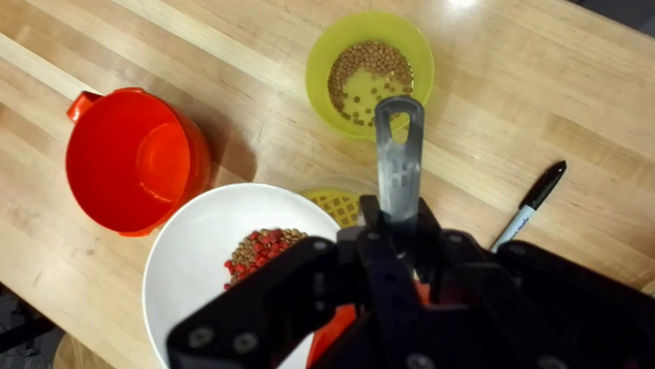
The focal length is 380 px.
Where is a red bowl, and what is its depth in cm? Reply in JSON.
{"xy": [107, 164], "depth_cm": 40.7}
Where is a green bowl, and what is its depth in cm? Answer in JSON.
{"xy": [320, 77], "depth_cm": 38.1}
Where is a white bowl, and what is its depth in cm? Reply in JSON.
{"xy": [189, 241], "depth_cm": 29.7}
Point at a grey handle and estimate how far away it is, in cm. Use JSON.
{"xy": [400, 167], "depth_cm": 14.5}
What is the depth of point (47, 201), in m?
0.469
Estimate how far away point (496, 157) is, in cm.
36.4
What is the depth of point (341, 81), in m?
0.388
